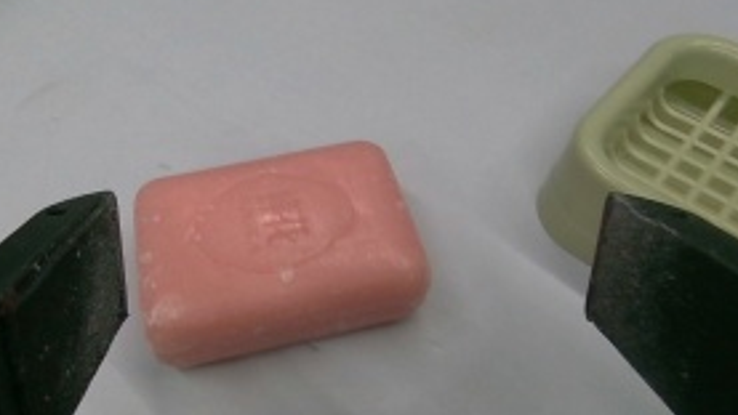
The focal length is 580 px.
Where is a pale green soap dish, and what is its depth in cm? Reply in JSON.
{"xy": [723, 134], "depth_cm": 18.9}
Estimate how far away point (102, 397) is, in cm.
16.0
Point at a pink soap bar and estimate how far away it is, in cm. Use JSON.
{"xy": [283, 259], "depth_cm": 15.2}
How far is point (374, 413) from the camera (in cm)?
15.5
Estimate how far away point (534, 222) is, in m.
0.190
